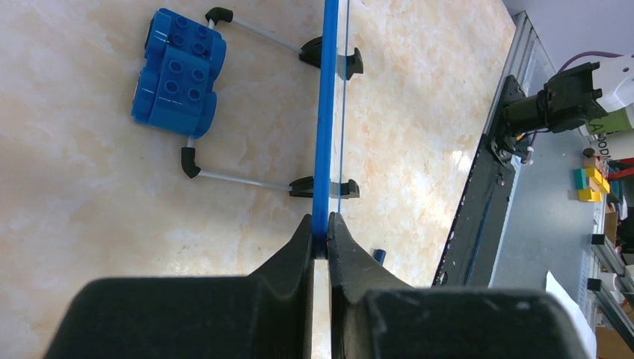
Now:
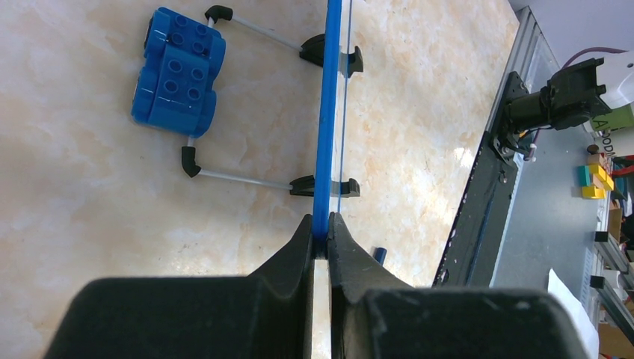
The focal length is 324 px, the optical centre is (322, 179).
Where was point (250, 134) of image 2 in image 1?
[249, 135]
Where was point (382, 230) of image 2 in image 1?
[381, 232]
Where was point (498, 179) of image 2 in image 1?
[496, 181]
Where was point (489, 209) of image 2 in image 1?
[487, 212]
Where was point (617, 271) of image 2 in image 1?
[614, 274]
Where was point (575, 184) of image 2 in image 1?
[571, 187]
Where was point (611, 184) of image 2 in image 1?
[607, 187]
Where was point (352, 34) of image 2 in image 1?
[350, 36]
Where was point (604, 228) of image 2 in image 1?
[600, 231]
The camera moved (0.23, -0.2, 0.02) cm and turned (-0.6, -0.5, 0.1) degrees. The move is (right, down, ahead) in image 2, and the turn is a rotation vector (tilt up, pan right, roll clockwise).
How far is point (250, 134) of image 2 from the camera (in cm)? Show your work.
Match in image 1: (249, 135)
Lens distortion: small
Without the rotation = (249, 135) rotated by (0.6, 0.5, -0.1) degrees = (252, 132)
Shift in x = 252 - 250 = 2 px, too small to triangulate
Depth by eye ~ 30.4 cm
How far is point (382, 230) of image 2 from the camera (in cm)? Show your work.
Match in image 1: (381, 232)
Lens distortion: small
Without the rotation = (381, 232) rotated by (0.6, 0.5, -0.1) degrees = (384, 229)
Shift in x = 384 - 382 = 2 px, too small to triangulate
Depth by eye ~ 39.1 cm
